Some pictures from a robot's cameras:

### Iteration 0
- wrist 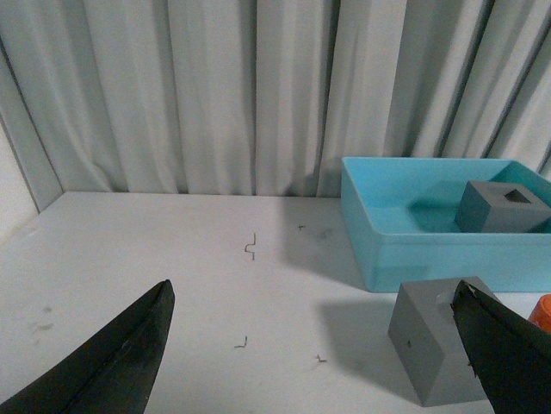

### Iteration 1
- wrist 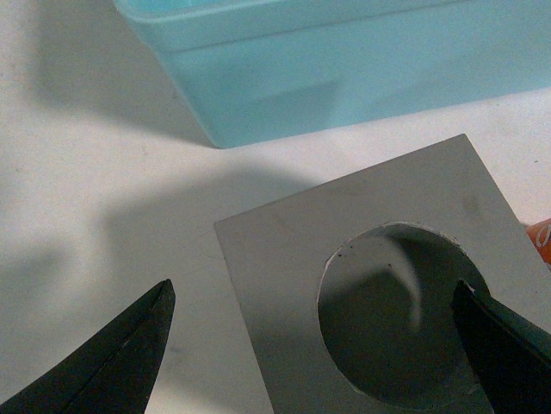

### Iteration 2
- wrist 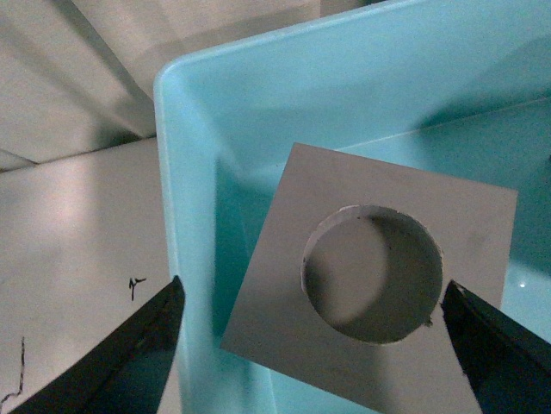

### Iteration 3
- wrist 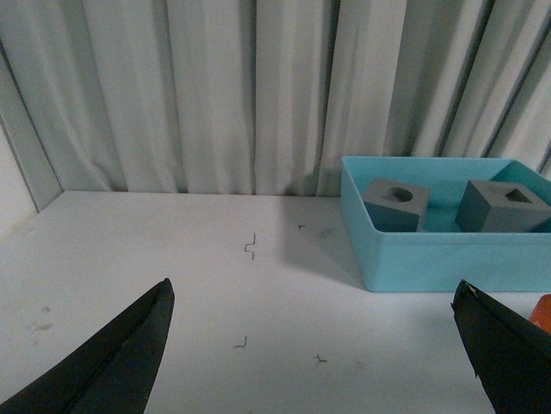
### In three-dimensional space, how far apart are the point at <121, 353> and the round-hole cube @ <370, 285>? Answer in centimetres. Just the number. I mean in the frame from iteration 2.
8.9

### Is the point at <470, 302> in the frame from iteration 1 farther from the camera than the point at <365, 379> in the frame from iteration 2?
No.

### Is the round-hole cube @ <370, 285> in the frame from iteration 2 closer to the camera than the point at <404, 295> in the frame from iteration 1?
No.

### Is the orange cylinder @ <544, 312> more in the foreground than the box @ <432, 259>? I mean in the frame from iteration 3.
Yes.

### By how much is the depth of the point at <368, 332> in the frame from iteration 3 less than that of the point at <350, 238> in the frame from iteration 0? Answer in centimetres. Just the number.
13.5

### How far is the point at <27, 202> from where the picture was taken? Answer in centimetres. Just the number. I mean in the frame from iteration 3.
59.2

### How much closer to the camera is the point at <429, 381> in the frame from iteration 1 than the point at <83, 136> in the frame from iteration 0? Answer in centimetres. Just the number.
51.2

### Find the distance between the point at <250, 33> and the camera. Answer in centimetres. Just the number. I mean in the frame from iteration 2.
17.3

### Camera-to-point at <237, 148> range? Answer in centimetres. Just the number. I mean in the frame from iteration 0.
61.9

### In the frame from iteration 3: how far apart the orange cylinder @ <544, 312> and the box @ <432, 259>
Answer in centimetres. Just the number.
11.9

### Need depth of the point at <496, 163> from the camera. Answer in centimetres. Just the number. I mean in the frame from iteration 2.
22.3

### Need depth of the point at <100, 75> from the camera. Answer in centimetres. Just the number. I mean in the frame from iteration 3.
53.6

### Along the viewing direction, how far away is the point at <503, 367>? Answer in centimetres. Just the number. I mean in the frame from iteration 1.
8.1

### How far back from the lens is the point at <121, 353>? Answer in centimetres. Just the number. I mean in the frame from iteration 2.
7.0

